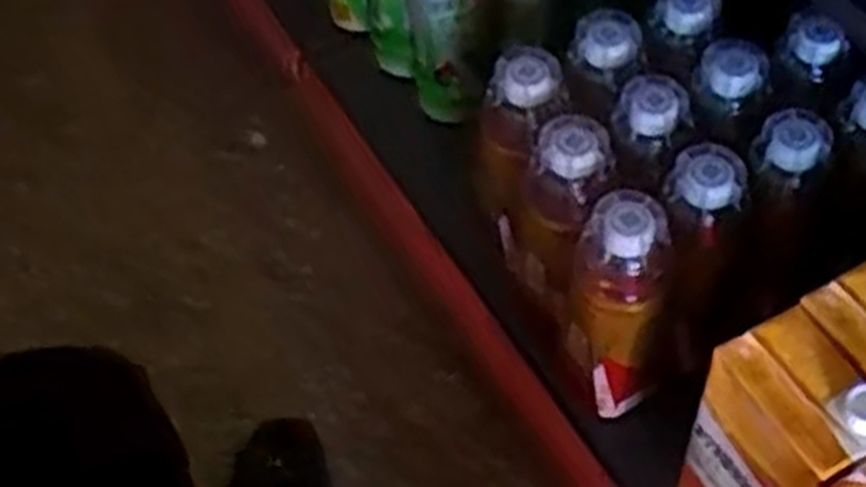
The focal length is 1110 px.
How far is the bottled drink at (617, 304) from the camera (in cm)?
73.5
